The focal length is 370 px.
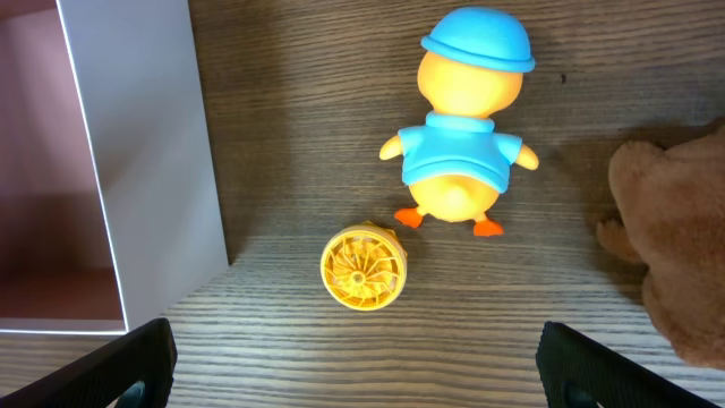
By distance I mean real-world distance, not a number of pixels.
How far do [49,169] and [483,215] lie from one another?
1.010 ft

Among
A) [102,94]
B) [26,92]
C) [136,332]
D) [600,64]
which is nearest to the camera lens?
[136,332]

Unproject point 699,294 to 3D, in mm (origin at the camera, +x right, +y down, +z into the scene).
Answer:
(143, 38, 153)

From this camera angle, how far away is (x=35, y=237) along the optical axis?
11.18 inches

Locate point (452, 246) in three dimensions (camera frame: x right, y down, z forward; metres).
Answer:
(0.058, 0.027, 0.227)

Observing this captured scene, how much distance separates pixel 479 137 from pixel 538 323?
0.128 m

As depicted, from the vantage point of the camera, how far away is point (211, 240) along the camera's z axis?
0.240 m

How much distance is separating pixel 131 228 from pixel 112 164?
31mm

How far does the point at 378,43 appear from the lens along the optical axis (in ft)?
0.700

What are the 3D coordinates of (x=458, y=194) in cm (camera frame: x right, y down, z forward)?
(4.7, -0.4, 17.5)

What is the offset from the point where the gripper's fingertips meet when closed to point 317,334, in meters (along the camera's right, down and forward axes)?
(-0.029, 0.058, 0.162)

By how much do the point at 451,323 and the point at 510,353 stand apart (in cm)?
4.1

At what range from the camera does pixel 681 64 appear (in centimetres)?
18.8

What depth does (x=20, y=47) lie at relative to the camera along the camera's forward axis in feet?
0.838

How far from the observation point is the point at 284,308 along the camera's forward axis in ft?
0.846

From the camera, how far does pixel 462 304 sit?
23.3 centimetres

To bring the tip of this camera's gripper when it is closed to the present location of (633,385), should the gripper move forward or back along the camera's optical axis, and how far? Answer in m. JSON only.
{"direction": "back", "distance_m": 0.032}

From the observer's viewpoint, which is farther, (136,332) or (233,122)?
(233,122)

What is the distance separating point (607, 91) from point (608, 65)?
1.3cm

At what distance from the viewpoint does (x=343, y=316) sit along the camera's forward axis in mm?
250

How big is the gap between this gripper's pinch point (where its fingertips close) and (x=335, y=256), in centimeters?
12.5

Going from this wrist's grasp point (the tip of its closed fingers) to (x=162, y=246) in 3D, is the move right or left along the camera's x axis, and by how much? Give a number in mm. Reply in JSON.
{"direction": "left", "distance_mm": 105}

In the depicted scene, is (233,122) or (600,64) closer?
(600,64)

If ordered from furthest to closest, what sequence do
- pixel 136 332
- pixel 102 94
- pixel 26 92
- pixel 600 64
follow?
pixel 26 92, pixel 600 64, pixel 102 94, pixel 136 332

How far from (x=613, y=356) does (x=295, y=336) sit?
8.69 inches

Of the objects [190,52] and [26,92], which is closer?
[190,52]

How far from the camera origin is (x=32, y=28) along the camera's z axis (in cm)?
25.1
